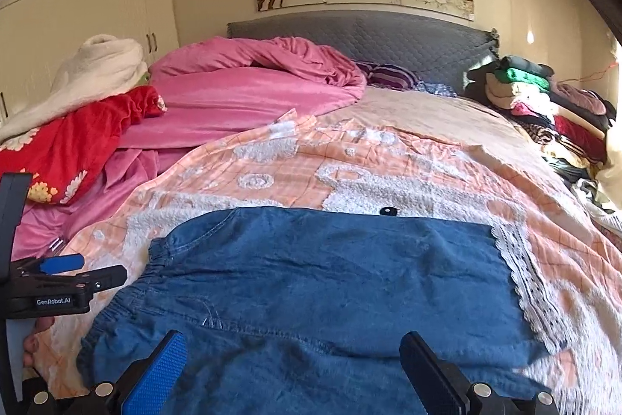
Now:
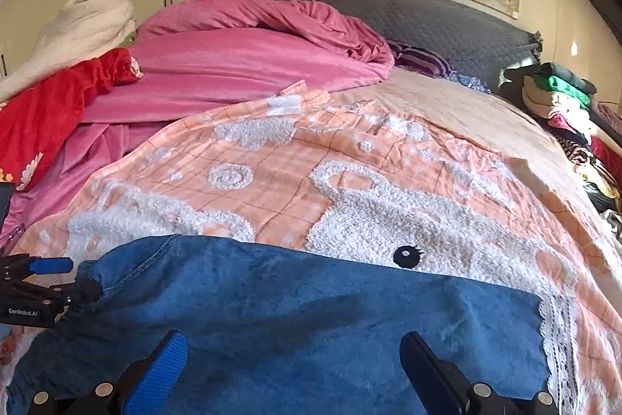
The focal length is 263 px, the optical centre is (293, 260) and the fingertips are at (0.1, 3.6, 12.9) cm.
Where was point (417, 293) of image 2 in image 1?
[397, 227]
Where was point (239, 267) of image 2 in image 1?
[286, 221]
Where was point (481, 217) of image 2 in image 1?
[440, 186]
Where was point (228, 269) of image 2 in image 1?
[279, 223]
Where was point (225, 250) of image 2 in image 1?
[275, 212]
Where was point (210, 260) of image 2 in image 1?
[266, 218]
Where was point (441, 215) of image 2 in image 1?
[409, 188]
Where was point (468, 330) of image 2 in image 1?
[437, 243]
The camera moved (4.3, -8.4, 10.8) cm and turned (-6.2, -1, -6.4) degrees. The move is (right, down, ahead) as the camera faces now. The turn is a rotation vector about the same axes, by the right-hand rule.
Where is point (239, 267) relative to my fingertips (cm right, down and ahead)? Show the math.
Match in image 1: (286, 221)
Lens distortion: small
With the camera's turn undone = (286, 221) rotated by (6.2, 1, 6.4) degrees = (297, 191)
Disparity in y = 191 - 267 = -76 px
Pixels from centre = 191 - 260 = -69 px
Depth = (focal length * move down - pixels from centre * move ahead) / disparity = (263 * (-8.4) - (-69) * 10.8) / (-76) = (-2209.2 - (-745.2)) / (-76) = -1464 / (-76) = 19.3 cm
Right of the camera = (x - centre x) * depth / focal length = (239 - 293) * 19.3 / 263 = -4.0 cm
Down from the camera = (y - centre y) * depth / focal length = (267 - 260) * 19.3 / 263 = 0.5 cm
From the fingertips = (right, down, depth) - fingertips = (-4.0, 0.5, 19.3) - (0.1, 3.6, 12.9) = (-4.1, -3.1, 6.4) cm
Would closing now pinch that exact spot? no
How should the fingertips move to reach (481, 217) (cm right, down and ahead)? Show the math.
Match in image 1: (440, 186)
Lens distortion: too large to triangulate
Depth: about 25.0 cm
Right of the camera: about 22.2 cm
Down from the camera: about -5.1 cm
From the fingertips = (right, down, depth) - fingertips = (22.2, -5.1, 25.0) - (0.1, 3.6, 12.9) = (22.1, -8.7, 12.1) cm
Would closing now pinch that exact spot? no
